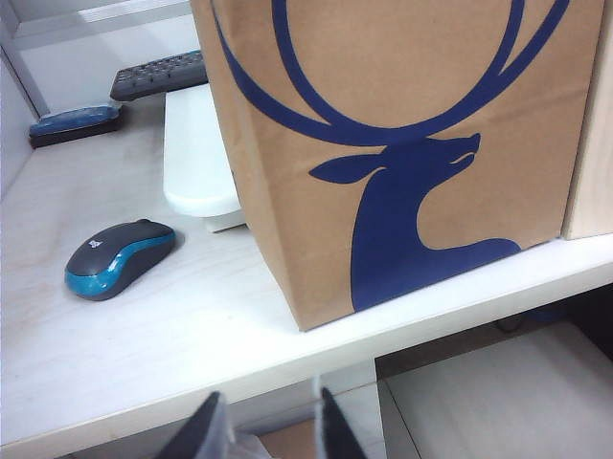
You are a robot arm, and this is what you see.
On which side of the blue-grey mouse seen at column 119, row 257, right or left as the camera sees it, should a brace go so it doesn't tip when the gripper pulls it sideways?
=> right
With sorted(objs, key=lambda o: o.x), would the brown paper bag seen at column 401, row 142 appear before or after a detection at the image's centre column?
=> after
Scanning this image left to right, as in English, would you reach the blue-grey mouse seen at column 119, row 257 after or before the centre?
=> before
